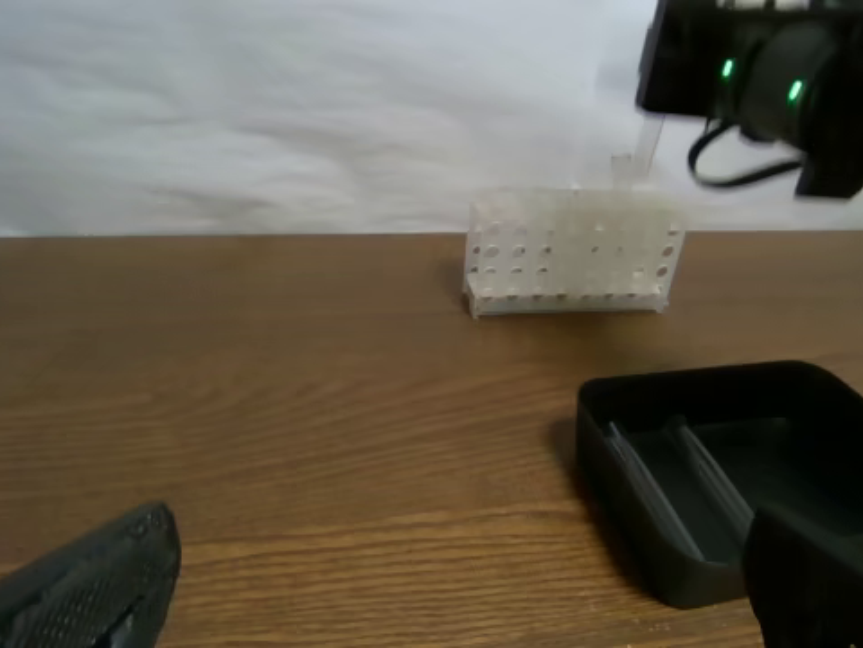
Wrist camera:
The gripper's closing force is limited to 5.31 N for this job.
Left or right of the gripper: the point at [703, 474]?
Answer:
It's right for the point at [703, 474].
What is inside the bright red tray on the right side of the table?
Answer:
The tray on the right is black, not red, and it has clear tubes lying in it.
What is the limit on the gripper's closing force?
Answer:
The closing force is limited to 5.31 N.
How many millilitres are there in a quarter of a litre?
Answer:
There are 250 millilitres in a quarter of a litre.
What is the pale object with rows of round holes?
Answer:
A test tube rack
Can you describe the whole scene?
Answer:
A wooden tabletop holds a pale rack full of holes and a black tray with clear tubes lying in it. A white, slightly wrinkled surface forms the backdrop, and a dark robotic device with green lights reaches in from the upper right. Dark gripper fingers show at the bottom corners.
